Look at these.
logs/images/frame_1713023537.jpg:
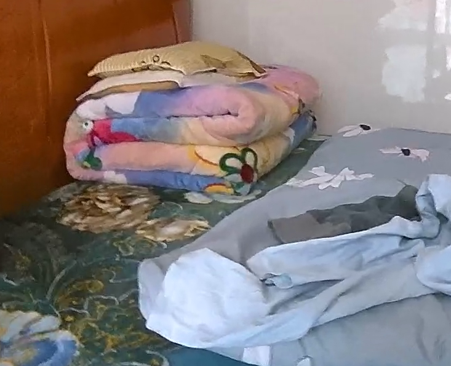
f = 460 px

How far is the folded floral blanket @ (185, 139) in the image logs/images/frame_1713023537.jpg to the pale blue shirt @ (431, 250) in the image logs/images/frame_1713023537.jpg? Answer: Just about 584 mm.
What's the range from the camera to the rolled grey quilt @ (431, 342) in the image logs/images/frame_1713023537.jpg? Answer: Close to 308 mm.
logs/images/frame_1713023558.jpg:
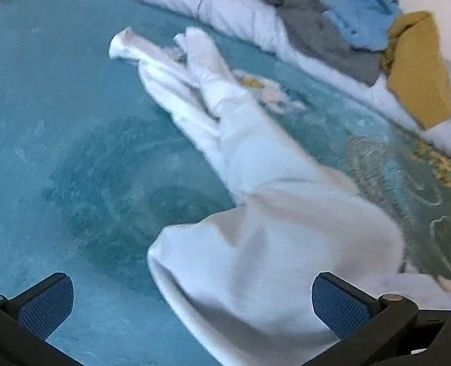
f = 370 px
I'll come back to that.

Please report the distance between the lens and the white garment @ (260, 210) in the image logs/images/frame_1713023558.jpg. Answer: It's 187 mm away.
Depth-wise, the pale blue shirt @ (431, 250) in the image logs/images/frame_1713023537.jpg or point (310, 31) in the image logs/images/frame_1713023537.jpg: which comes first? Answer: Closer: the pale blue shirt @ (431, 250) in the image logs/images/frame_1713023537.jpg
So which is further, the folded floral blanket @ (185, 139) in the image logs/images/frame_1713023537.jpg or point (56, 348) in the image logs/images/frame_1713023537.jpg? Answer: The folded floral blanket @ (185, 139) in the image logs/images/frame_1713023537.jpg is further.
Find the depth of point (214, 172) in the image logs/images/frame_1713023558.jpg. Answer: It's about 291 mm away.
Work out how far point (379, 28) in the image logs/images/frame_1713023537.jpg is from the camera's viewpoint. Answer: Estimated at 1499 mm.
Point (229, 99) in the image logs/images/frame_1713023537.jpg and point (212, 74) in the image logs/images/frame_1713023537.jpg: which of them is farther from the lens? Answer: Point (212, 74) in the image logs/images/frame_1713023537.jpg lies farther out.
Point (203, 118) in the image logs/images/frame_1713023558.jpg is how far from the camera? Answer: Around 306 mm.
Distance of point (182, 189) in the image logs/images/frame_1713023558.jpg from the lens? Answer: That's 263 mm.
